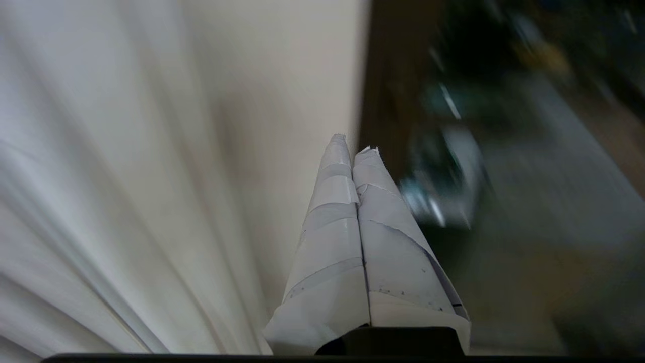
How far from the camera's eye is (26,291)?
0.51 m

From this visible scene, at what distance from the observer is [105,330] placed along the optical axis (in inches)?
23.77

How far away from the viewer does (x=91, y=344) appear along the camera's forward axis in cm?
61.9
